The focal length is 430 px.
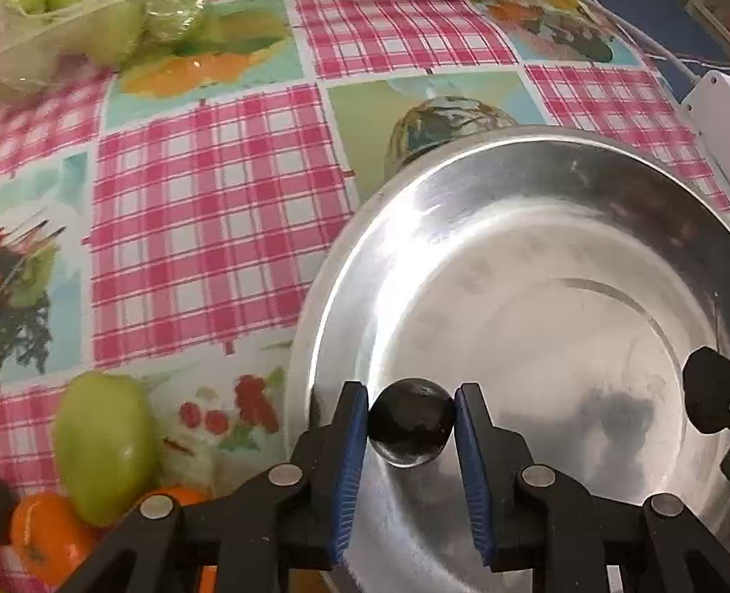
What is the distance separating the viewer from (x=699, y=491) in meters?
0.139

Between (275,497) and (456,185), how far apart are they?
12.9cm

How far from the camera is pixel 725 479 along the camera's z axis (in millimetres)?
138

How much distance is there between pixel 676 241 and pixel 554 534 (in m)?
0.181

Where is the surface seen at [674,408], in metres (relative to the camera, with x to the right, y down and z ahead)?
(0.142, 0.054, 0.156)

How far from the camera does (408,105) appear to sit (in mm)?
203

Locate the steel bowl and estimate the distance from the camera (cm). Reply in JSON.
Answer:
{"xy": [539, 181], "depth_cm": 17.3}

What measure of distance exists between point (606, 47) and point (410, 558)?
0.338m

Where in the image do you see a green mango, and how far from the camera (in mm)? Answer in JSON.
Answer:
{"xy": [106, 450], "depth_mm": 111}

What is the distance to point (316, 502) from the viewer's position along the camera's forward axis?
7.6 centimetres

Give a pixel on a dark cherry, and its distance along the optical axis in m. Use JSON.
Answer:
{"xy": [411, 427], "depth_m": 0.116}

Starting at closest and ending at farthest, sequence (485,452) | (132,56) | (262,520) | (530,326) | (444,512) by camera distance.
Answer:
(262,520) < (485,452) < (444,512) < (530,326) < (132,56)

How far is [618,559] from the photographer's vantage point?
6.0 cm

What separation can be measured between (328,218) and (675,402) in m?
0.181

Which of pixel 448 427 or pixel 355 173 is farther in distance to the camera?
pixel 355 173

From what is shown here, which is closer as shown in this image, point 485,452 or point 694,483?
point 485,452

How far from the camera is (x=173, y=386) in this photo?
151 mm

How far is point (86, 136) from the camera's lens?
0.188 m

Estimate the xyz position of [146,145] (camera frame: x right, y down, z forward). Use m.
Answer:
(-0.112, -0.075, 0.188)

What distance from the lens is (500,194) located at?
172 mm
